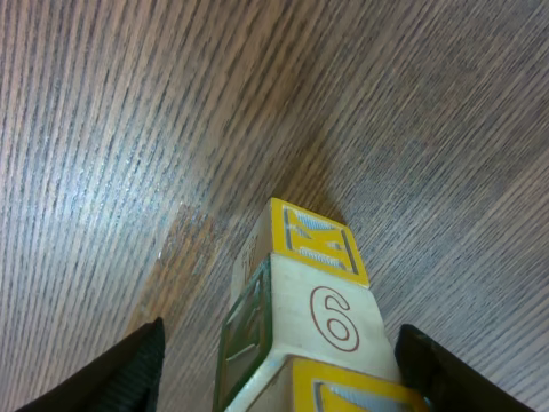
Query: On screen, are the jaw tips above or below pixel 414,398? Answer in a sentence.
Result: The jaw tips appear above pixel 414,398 in the image.
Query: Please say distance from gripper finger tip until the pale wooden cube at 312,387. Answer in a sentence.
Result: The pale wooden cube at 312,387 is located 3.4 centimeters from the end effector's fingertips.
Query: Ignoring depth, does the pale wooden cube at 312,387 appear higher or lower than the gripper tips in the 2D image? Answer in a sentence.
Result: The pale wooden cube at 312,387 is lower in the 2D image.
